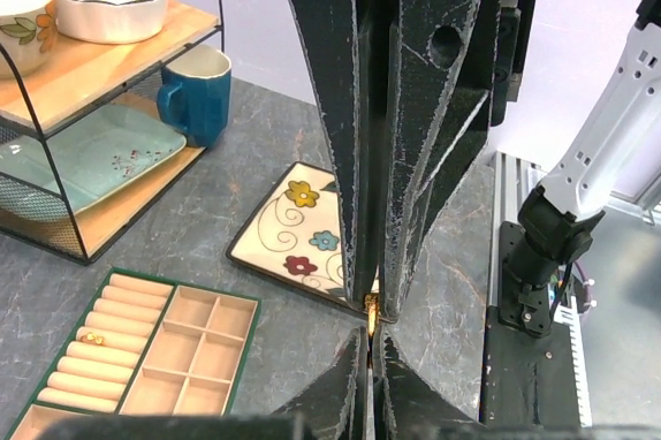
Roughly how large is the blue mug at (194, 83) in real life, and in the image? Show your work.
Actual span ≈ 12.4 cm
Endpoints: (189, 145), (198, 45)
Span in the image = √((198 - 189)² + (145 - 45)²) = 100 px
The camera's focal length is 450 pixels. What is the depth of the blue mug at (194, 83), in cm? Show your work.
Depth = focal length · actual span / span in the image = 450 · 12.4 / 100 = 55.8 cm
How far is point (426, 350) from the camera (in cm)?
51.8
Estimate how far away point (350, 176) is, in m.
0.128
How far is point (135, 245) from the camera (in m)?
0.508
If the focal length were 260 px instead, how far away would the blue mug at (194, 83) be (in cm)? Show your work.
Depth = focal length · actual span / span in the image = 260 · 12.4 / 100 = 32.2 cm
